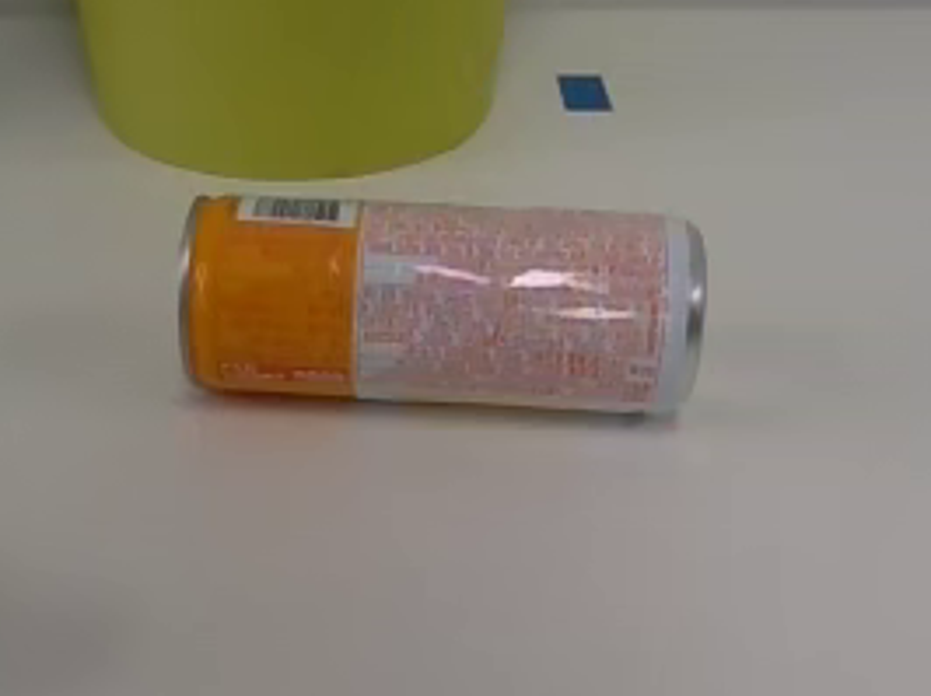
What's the real length of the slim can at (250, 295), longest dimension, in cm? A rough figure will do. Leave out the unit.
13
Does the slim can at (250, 295) surpass 2 centimetres in width? (Y/N)
Y.
Report the depth value at the slim can at (250, 295). Measure in cm. A rough figure will do. Leave out the unit.
35
